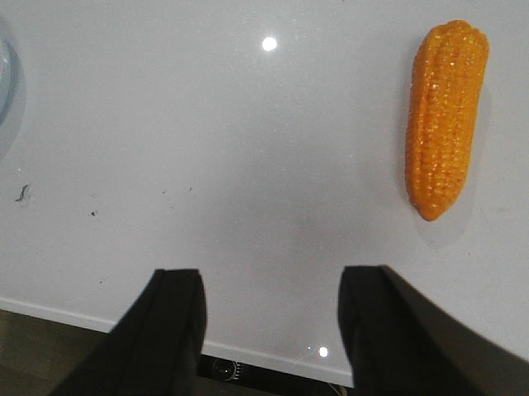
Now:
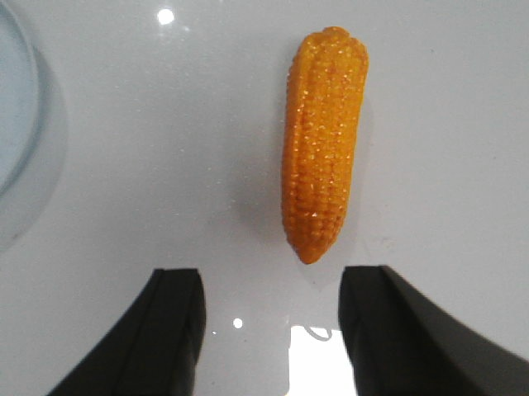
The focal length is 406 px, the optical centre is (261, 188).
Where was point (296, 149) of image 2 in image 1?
[421, 120]
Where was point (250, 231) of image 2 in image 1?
[374, 196]
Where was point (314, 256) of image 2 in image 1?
[435, 213]
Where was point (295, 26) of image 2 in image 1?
[419, 25]
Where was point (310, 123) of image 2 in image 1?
[435, 98]
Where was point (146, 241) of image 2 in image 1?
[285, 199]
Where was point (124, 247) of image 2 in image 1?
[268, 204]
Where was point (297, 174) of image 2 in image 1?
[421, 141]
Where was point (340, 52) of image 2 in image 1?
[463, 39]
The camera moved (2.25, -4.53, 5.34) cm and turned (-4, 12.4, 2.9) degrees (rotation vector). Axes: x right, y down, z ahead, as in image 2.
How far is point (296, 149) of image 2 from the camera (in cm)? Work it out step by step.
In image 1: (421, 120)
Lens distortion: small
With the camera's turn undone = (421, 120) rotated by (4, -12.4, -2.9) degrees = (324, 90)
Parallax in y = 90 − 149 = -59 px
Pixels from centre = 90 − 188 = -98 px
Depth = (focal length × move down − pixels from centre × move ahead) / parallax = (406 × (-4.53) − (-98) × 5.34) / (-59) = (-1839.18 − (-523.32)) / (-59) = -1315.86 / (-59) = 22.3 cm
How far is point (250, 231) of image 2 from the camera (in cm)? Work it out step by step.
In image 1: (374, 196)
Lens distortion: small
With the camera's turn undone = (374, 196) rotated by (4, -12.4, -2.9) degrees = (283, 164)
Parallax in y = 164 − 231 = -67 px
Pixels from centre = 164 − 188 = -24 px
Depth = (focal length × move down − pixels from centre × move ahead) / parallax = (406 × (-4.53) − (-24) × 5.34) / (-67) = (-1839.18 − (-128.16)) / (-67) = -1711.02 / (-67) = 25.5 cm
